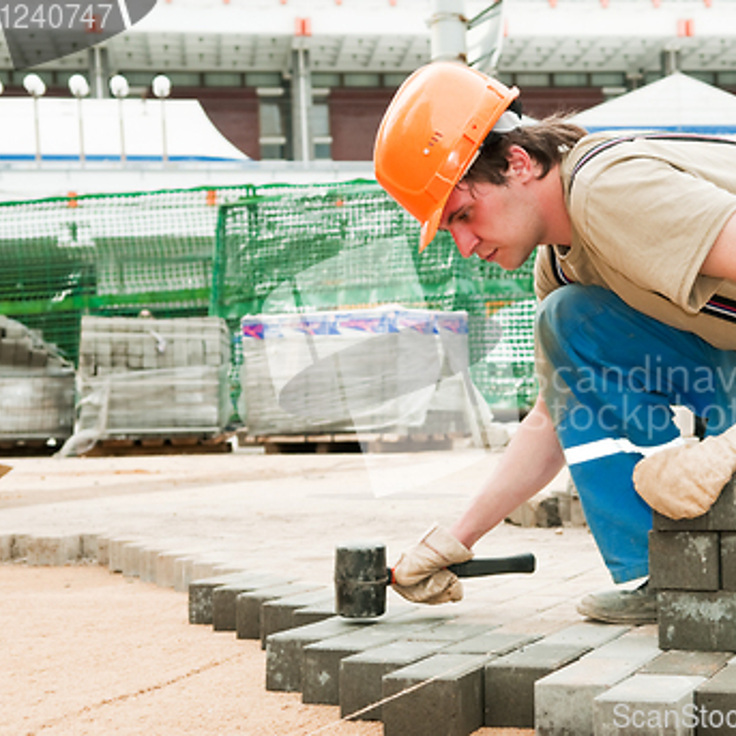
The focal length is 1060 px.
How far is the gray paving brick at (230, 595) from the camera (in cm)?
328.9
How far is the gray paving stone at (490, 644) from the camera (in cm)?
238.5
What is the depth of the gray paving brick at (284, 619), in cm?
296.7
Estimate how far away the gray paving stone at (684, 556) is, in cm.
216.0
